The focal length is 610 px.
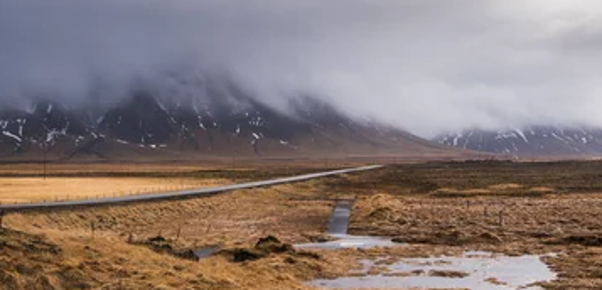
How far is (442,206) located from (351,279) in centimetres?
4153

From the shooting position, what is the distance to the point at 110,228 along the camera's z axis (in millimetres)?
48535

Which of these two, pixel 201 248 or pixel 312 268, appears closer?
pixel 312 268

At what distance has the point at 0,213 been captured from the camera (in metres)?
41.7

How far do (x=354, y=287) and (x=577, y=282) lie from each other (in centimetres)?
976

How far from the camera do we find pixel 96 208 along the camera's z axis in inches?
2098

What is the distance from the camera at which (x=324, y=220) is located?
191 feet

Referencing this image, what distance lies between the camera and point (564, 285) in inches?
1032

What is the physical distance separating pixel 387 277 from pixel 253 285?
992cm

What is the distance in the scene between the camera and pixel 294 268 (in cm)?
2902

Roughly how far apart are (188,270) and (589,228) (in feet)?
119

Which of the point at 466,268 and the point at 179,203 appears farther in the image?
the point at 179,203

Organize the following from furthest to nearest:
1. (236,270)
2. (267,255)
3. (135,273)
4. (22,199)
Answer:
(22,199) → (267,255) → (236,270) → (135,273)

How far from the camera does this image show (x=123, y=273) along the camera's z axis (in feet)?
69.4

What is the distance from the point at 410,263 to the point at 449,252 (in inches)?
200

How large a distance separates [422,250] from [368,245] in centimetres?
419

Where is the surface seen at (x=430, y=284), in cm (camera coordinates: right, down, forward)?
(582, 627, 2738)

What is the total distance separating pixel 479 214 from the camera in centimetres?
5825

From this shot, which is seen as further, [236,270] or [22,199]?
[22,199]

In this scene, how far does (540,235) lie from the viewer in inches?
1717

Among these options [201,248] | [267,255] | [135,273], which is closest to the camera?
[135,273]

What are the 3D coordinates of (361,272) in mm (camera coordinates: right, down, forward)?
(3019, 6388, 30355)

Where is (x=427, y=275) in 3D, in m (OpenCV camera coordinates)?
(6.12, 6.36, 29.58)
